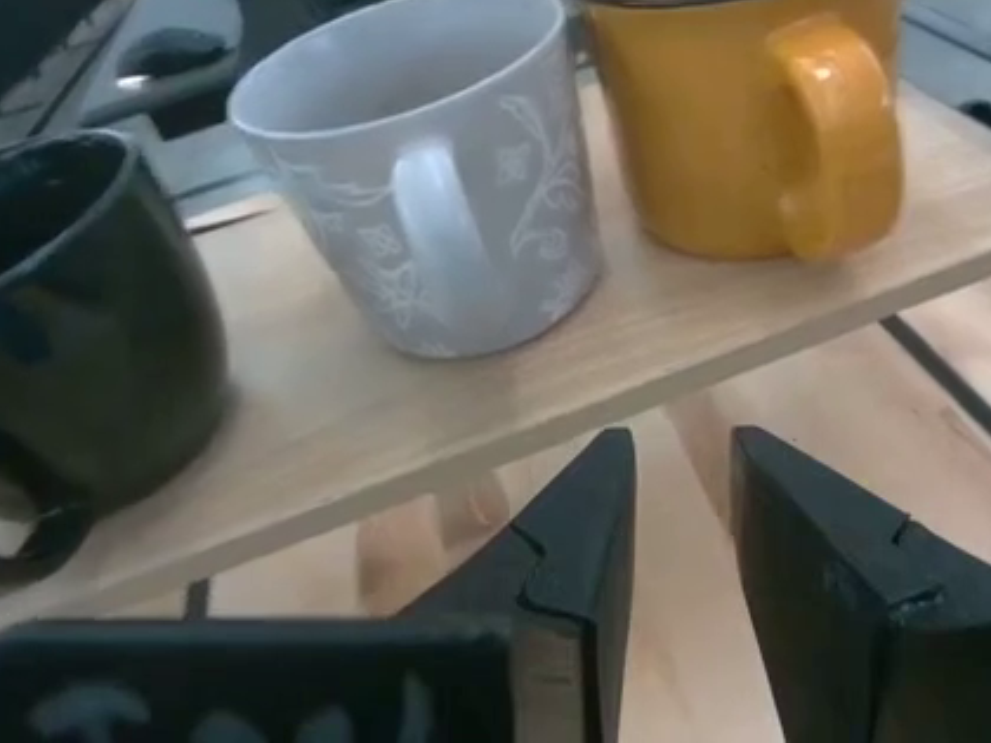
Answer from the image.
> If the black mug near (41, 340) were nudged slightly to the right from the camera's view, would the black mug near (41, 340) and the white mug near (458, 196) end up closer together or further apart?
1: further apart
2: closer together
2
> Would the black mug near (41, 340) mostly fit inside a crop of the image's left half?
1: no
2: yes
2
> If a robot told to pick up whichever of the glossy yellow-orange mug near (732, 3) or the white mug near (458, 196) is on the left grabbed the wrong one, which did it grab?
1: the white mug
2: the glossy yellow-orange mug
2
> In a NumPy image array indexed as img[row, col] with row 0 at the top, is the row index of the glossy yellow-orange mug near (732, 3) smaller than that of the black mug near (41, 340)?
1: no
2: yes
2
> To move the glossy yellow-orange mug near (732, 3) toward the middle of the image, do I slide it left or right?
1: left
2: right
1
